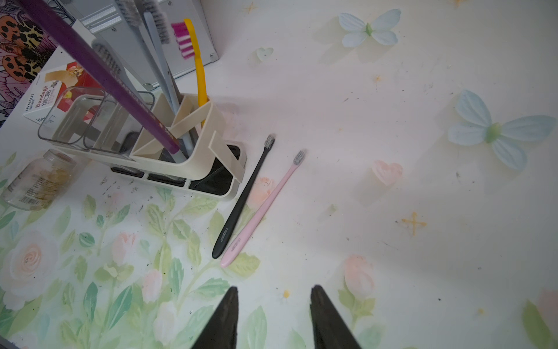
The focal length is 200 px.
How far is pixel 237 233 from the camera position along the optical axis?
0.274m

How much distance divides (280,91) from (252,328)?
33.0 centimetres

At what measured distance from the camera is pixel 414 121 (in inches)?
11.08

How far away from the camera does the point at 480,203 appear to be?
23.4cm

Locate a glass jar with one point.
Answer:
(39, 181)

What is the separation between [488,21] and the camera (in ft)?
1.029

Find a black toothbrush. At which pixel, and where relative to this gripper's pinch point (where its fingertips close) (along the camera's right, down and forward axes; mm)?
(241, 202), offset (-47, -23, 187)

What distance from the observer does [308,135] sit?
303 millimetres

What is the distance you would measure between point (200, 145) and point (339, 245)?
196 millimetres

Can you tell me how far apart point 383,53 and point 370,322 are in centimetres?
37.1

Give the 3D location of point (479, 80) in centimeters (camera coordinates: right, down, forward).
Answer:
(30.0, -13.8, 28.4)

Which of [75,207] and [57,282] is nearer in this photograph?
[57,282]

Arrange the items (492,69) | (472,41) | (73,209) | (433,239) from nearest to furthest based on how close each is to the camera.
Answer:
1. (433,239)
2. (492,69)
3. (472,41)
4. (73,209)

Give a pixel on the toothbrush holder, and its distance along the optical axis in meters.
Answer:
[211, 121], 0.206 meters

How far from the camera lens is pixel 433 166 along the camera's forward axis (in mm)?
257

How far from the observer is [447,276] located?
0.217m

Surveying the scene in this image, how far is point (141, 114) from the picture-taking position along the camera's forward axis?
6.05 inches

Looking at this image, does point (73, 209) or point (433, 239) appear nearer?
point (433, 239)

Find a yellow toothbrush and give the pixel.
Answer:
[199, 69]

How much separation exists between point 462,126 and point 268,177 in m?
0.275

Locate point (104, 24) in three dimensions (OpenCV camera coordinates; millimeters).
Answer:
(-253, -220, 293)
